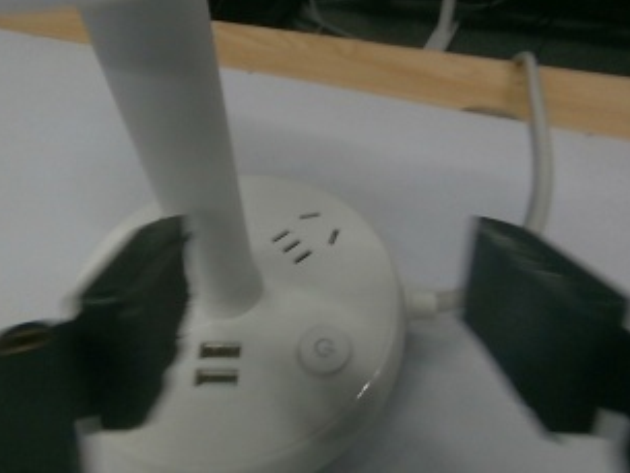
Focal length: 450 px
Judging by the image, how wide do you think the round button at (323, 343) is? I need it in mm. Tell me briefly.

Something like 15 millimetres.

